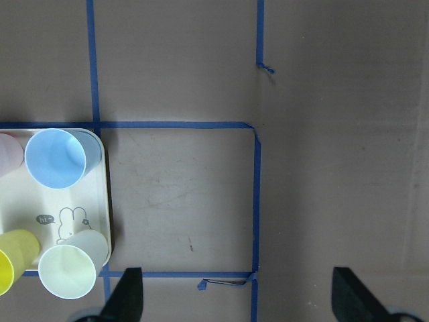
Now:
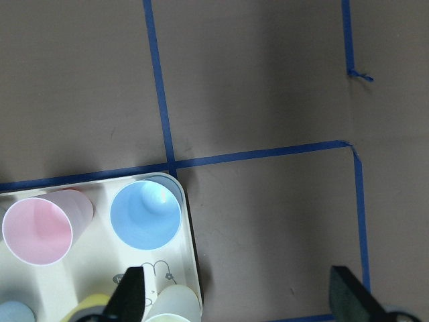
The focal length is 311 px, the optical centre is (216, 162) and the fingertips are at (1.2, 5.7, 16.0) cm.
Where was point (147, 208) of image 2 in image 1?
[70, 158]
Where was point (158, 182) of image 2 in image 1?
[74, 134]
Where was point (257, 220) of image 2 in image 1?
[167, 182]
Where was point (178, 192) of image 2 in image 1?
[97, 148]
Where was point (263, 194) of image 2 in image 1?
[174, 161]
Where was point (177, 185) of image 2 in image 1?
[98, 142]
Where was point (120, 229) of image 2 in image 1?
[35, 169]
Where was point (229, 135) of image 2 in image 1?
[149, 105]
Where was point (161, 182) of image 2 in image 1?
[80, 136]
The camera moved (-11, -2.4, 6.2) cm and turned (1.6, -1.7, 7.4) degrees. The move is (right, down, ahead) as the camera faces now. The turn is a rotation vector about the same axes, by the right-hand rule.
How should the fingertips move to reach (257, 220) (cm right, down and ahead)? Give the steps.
Same point in image 1: (167, 182)
Lens distortion: small
With the camera's turn undone = (167, 182) rotated by (-1.6, 1.7, -7.4) degrees = (180, 196)
Parallax in x = 180 − 257 = -77 px
Pixels from centre = 180 − 216 = -36 px
Depth = (focal length × move right − pixels from centre × move ahead) / parallax = (311 × (-11) − (-36) × 6.2) / (-77) = (-3421 − (-223.2)) / (-77) = -3197.8 / (-77) = 41.5 cm
Right of the camera = (x − centre x) × depth / focal length = (257 − 216) × 41.5 / 311 = 5.5 cm
Down from the camera = (y − centre y) × depth / focal length = (220 − 162) × 41.5 / 311 = 7.7 cm
Offset = (right, down, depth) − fingertips = (5.5, 7.7, 41.5) − (1.2, 5.7, 16.0) = (4.3, 2.0, 25.5) cm
Between the fingers? no
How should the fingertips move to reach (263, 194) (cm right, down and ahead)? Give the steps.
Same point in image 1: (174, 161)
Lens distortion: small
With the camera's turn undone = (174, 161) rotated by (-1.6, 1.7, -7.4) degrees = (184, 174)
Parallax in x = 184 − 263 = -79 px
Pixels from centre = 184 − 216 = -32 px
Depth = (focal length × move right − pixels from centre × move ahead) / parallax = (311 × (-11) − (-32) × 6.2) / (-79) = (-3421 − (-198.4)) / (-79) = -3222.6 / (-79) = 40.8 cm
Right of the camera = (x − centre x) × depth / focal length = (263 − 216) × 40.8 / 311 = 6.2 cm
Down from the camera = (y − centre y) × depth / focal length = (194 − 162) × 40.8 / 311 = 4.2 cm
Offset = (right, down, depth) − fingertips = (6.2, 4.2, 40.8) − (1.2, 5.7, 16.0) = (5.0, -1.5, 24.8) cm
Between the fingers? no
